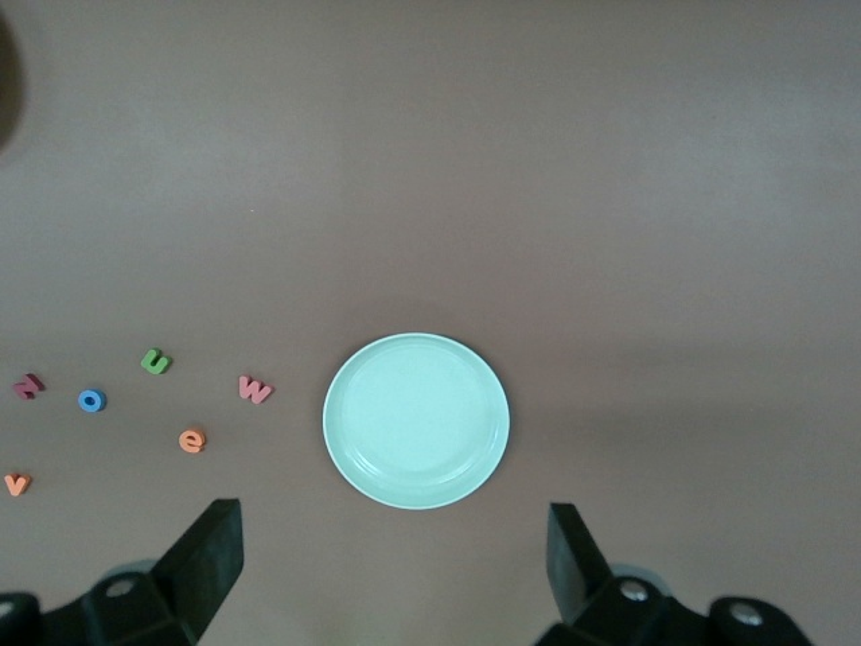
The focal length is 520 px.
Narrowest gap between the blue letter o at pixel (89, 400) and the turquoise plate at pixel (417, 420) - 25 cm
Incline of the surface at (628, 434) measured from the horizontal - 0°
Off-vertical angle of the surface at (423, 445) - 88°
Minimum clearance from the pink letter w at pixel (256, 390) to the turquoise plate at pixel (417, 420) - 6 cm
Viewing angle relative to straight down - 10°
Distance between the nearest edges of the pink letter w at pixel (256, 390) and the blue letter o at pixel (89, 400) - 15 cm
